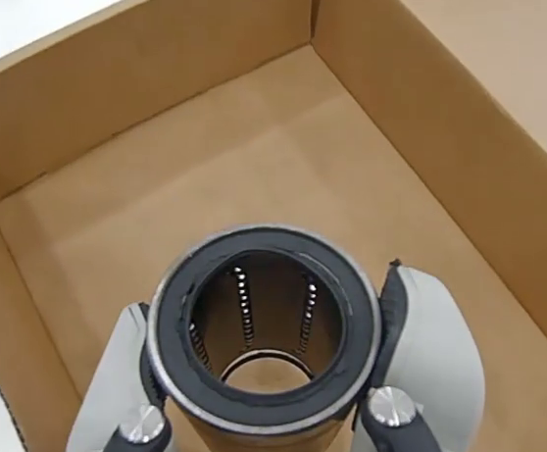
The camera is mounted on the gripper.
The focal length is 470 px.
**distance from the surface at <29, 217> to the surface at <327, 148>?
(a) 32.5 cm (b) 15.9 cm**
(b) 15.9 cm

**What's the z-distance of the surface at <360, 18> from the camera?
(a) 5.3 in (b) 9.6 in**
(b) 9.6 in

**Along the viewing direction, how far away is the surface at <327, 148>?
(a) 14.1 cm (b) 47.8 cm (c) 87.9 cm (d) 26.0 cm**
(d) 26.0 cm

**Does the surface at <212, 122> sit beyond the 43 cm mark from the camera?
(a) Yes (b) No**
(b) No

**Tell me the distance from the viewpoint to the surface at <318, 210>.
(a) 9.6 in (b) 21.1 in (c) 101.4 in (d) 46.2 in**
(a) 9.6 in

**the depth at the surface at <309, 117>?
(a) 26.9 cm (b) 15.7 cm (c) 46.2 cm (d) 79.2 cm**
(a) 26.9 cm

